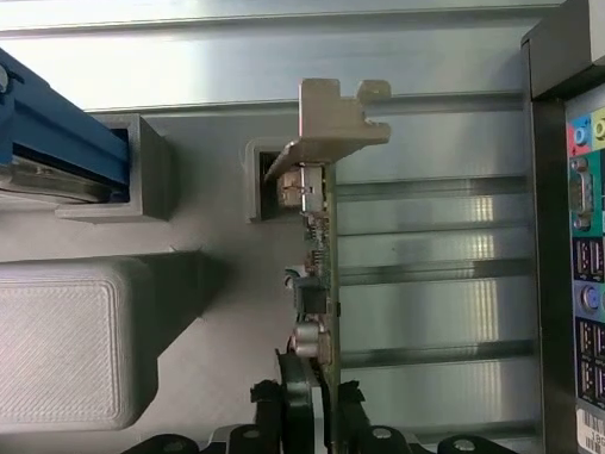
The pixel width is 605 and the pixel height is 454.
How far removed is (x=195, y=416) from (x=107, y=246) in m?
0.09

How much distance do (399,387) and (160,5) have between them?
21.5cm

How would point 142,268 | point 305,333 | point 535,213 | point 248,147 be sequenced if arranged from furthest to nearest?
1. point 535,213
2. point 248,147
3. point 305,333
4. point 142,268

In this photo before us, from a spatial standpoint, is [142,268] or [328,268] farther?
[328,268]

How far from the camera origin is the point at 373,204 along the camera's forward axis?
0.23 meters

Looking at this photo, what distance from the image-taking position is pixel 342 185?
0.23 meters

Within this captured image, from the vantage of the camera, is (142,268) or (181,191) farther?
(181,191)

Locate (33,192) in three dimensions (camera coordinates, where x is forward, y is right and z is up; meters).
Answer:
(0.136, -0.080, 0.010)

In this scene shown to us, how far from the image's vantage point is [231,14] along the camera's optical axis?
0.22 meters

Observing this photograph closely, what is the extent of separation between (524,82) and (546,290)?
93 mm

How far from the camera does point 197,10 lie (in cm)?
22.4

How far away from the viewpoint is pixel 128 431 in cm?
20.9

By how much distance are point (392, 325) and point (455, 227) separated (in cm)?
5.6

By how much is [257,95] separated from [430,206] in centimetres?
9.7

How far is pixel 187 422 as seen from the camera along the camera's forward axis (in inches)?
8.31

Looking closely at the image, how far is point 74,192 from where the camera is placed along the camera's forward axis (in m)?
0.15

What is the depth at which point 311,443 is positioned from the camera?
0.13m

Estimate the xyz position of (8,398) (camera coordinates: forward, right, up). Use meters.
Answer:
(0.072, -0.048, -0.028)

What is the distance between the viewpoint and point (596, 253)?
19.6 centimetres

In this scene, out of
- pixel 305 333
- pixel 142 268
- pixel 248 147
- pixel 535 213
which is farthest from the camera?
pixel 535 213

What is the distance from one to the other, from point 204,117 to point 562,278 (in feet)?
0.58

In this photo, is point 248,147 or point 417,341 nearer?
point 248,147

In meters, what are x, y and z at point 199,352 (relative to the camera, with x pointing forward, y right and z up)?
(0.213, -0.048, -0.058)
